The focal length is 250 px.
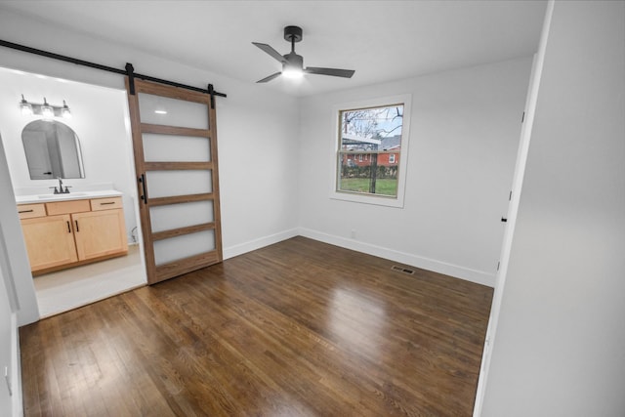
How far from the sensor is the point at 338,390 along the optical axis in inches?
67.7

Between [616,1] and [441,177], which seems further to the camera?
[441,177]

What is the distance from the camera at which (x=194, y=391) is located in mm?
1691

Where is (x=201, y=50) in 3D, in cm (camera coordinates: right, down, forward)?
(-119, -169, 269)

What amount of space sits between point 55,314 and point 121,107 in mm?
3380

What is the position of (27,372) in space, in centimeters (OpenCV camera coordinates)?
(-204, 117, 180)

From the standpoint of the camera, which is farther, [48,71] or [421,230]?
[421,230]

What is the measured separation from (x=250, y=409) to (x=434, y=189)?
3.18 metres

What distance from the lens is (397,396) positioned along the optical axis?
1.68 m

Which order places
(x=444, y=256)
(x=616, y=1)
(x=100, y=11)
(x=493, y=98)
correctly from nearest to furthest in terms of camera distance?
(x=616, y=1) < (x=100, y=11) < (x=493, y=98) < (x=444, y=256)

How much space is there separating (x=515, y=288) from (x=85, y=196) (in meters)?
4.76

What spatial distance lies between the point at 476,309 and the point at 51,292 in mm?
4740

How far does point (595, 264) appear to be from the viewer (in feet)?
3.16

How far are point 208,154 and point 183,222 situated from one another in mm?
987

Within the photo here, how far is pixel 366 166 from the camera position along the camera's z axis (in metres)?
4.13

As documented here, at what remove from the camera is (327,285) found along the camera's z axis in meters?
3.14

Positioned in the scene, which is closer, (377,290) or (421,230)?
(377,290)

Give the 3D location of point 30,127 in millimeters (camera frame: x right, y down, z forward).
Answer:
(-3948, -1136, 3518)

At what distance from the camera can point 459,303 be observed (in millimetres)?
2789

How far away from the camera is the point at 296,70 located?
2.26 meters

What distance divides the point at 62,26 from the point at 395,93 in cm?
367

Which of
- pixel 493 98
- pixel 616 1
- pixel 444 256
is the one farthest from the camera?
pixel 444 256

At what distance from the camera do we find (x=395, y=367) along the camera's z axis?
192cm
